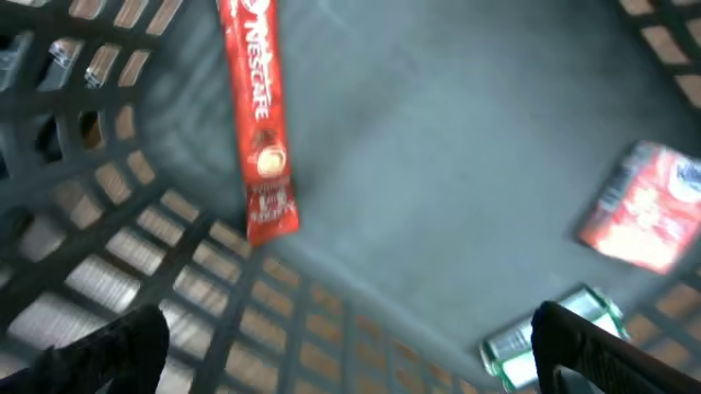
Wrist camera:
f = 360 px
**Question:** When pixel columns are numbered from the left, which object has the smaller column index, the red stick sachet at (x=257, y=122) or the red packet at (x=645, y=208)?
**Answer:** the red stick sachet

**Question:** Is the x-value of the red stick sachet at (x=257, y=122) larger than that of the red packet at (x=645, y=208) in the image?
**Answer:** no

